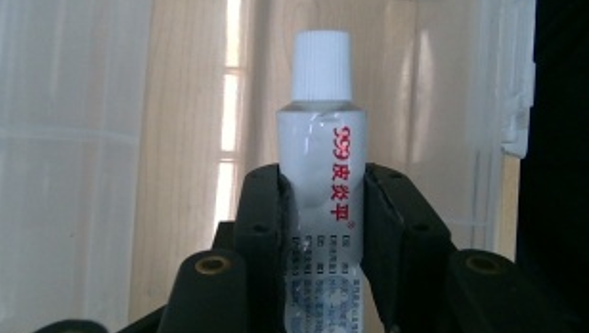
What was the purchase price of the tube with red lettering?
The price of the tube cannot be determined from the photo.
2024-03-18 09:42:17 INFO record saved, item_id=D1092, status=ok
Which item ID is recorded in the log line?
D1092
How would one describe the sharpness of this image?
Somewhat soft, with limited fine detail
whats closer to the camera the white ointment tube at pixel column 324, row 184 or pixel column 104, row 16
the white ointment tube at pixel column 324, row 184
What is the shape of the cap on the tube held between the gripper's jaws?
Roughly cylindrical
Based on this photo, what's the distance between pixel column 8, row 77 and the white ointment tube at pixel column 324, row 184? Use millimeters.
248 millimeters
